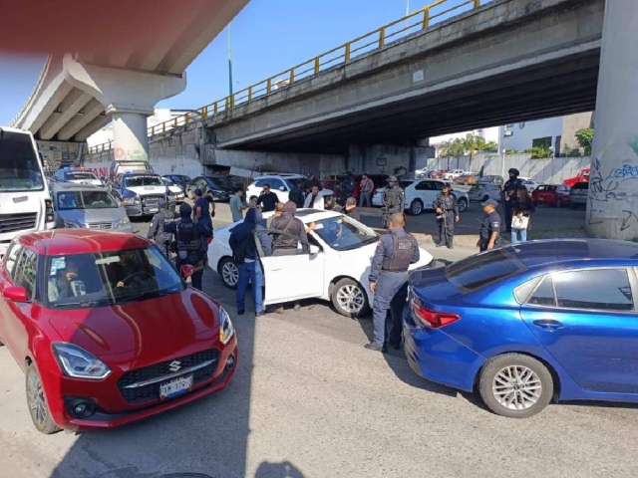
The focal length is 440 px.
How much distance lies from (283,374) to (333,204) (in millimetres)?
6600

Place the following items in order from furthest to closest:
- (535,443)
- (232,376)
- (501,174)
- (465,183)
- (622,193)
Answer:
(501,174) → (465,183) → (622,193) → (232,376) → (535,443)

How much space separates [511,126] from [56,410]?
3408 inches

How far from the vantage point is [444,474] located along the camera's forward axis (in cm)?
302

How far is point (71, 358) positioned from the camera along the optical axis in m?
3.26

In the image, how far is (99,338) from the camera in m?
3.43

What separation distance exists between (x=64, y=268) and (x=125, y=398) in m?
1.59

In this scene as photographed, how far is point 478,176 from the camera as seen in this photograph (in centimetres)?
5119

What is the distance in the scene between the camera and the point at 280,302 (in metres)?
6.26

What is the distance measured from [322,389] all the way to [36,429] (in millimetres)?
2400

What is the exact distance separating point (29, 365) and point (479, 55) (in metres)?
16.2

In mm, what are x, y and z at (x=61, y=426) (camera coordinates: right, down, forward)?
(-1894, 1381, 3242)

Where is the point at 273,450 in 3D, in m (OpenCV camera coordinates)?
(-0.34, 1.58, 3.29)

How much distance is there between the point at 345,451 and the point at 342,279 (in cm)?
322

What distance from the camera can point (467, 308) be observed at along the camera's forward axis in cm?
368

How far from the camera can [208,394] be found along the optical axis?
386 centimetres

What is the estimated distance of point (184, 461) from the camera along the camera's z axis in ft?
10.3

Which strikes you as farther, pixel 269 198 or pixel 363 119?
pixel 363 119

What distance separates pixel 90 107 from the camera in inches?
1703

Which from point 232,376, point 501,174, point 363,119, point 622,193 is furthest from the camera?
point 501,174

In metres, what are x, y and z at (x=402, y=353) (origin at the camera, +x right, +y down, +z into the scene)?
(0.96, 1.32, 5.10)

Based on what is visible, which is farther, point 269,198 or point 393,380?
point 269,198

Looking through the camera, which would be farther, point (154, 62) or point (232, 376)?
point (154, 62)
